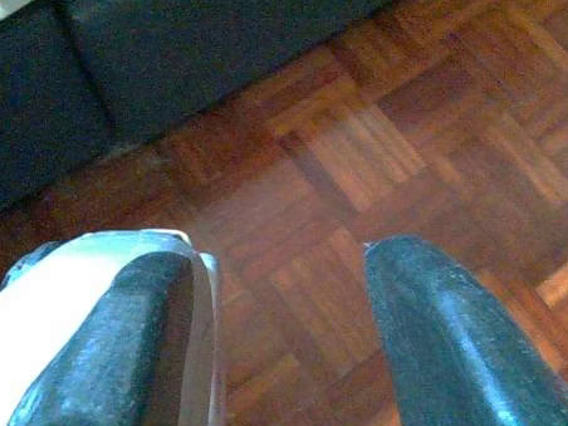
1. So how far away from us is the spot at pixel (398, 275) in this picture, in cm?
8.5 centimetres
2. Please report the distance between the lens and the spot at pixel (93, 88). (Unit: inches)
19.7 inches
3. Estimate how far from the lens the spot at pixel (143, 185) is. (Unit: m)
0.648 metres
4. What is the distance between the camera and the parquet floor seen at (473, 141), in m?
0.718 metres
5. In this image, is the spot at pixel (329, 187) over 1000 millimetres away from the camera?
no
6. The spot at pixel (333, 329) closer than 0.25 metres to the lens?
no
